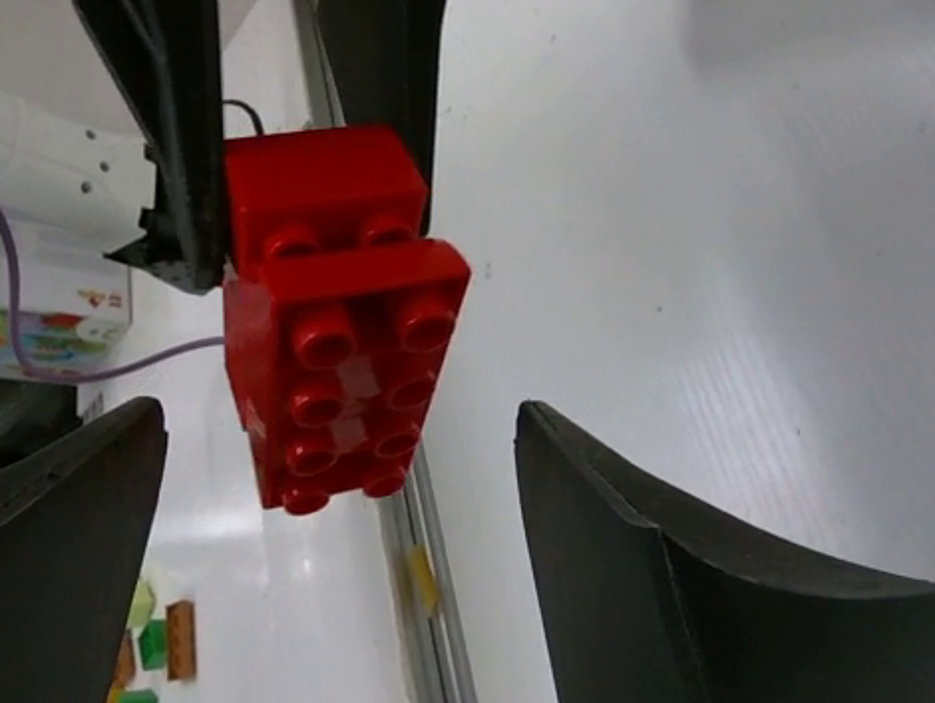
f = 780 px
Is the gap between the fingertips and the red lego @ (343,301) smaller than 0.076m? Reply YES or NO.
YES

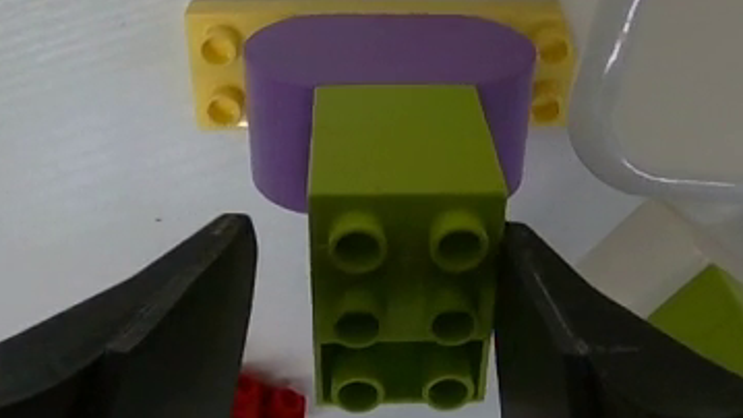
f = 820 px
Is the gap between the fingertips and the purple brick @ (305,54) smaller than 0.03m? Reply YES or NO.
NO

